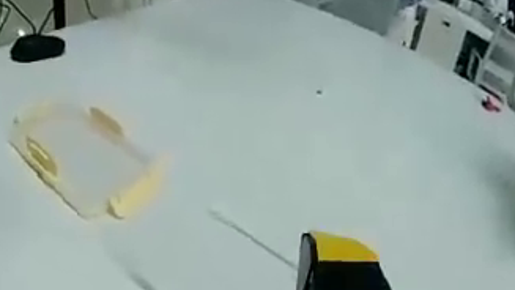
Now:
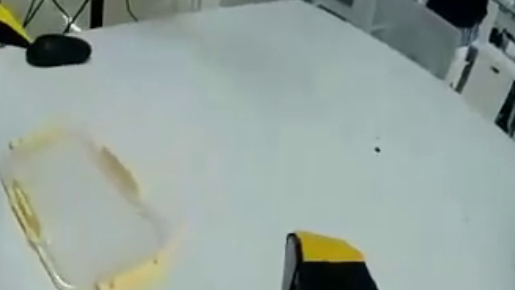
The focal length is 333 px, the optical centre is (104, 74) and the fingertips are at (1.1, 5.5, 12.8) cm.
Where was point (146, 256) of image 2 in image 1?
[139, 178]
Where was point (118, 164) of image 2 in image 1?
[105, 116]
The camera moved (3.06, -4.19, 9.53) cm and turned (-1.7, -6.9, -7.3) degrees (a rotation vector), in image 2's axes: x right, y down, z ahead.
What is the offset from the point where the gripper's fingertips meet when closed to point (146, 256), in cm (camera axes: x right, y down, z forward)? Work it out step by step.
Same point in image 1: (139, 178)
Lens distortion: too large to triangulate
Depth by eye ≈ 24.9 cm
Right of the camera ≈ 3.5 cm
Down from the camera ≈ 15.3 cm
Offset = (right, down, depth) - fingertips = (3.5, 15.3, 24.9) - (1.1, 5.5, 12.8) = (2.4, 9.8, 12.1) cm
Is that point where the fingertips would close? no
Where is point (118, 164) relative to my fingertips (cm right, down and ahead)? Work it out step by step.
Same point in image 1: (105, 116)
Lens distortion: small
Corrected for the turn = (105, 116) rotated by (1.7, 6.9, 7.3) degrees = (140, 109)
Shift in y = 109 - 164 = -55 px
Pixels from centre = 109 - 74 = 35 px
Depth = (focal length · move down - pixels from centre · move ahead) / shift = (333 · (-4.19) - 35 · 9.53) / (-55) = (-1395.27 - 333.55) / (-55) = -1728.82 / (-55) = 31.4 cm
Right of the camera ≈ 1.4 cm
Down from the camera ≈ 8.8 cm
Offset = (right, down, depth) - fingertips = (1.4, 8.8, 31.4) - (1.1, 5.5, 12.8) = (0.3, 3.3, 18.6) cm
Is that point where the fingertips would close? no
